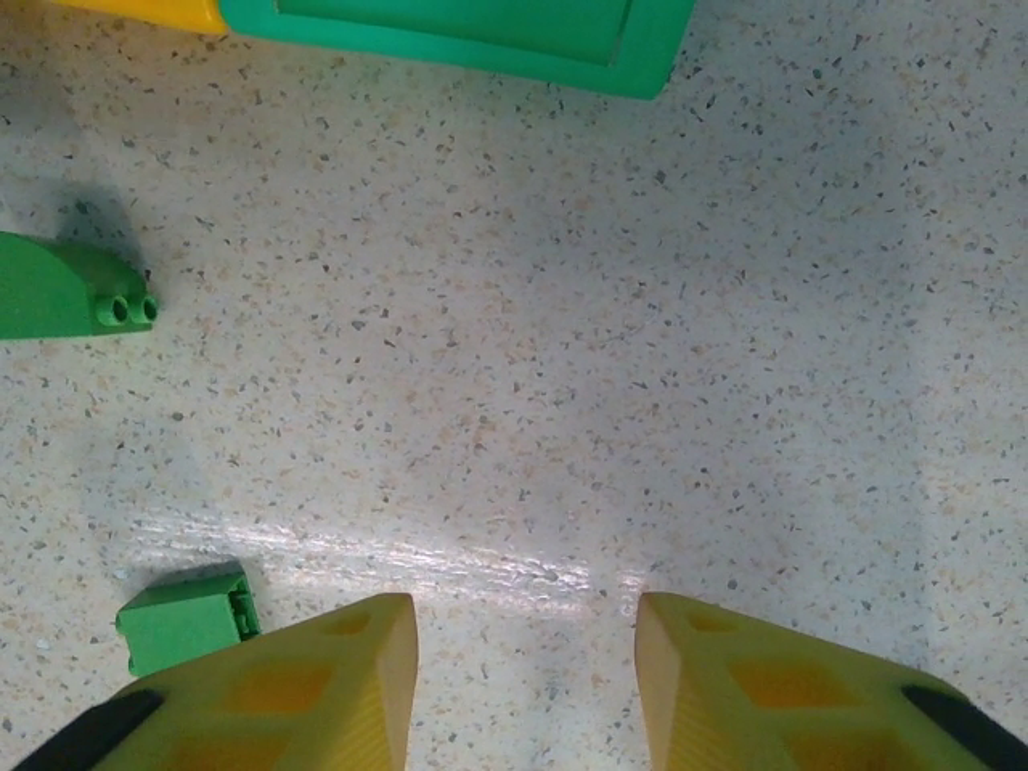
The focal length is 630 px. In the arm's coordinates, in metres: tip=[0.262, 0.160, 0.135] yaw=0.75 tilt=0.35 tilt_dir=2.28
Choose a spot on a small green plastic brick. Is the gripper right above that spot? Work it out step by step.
Small green plastic brick: at (172, 625)
Where the gripper would land: (518, 451)
Gap right in the picture ≈ -0.118 m
Gap up in the picture ≈ -0.056 m
Picture right, in the arm's axes = (cos(yaw), sin(yaw)) = (cos(0.75), sin(0.75)) = (0.732, 0.682)
Picture up, in the arm's axes = (-sin(yaw), cos(yaw)) = (-0.682, 0.732)
Move = gap right × picture right + gap up × picture up = -0.118 × (0.732, 0.682) + (-0.056) × (-0.682, 0.732) = (-0.048, -0.121) m
New position = tip + move = (0.262, 0.160) + (-0.048, -0.121) = (0.214, 0.039) m
Distance to move = √((-0.048)² + (-0.121)²) = 0.130 m
Lined up (within 0.02 m)? 0.130 ≥ 0.02, so no
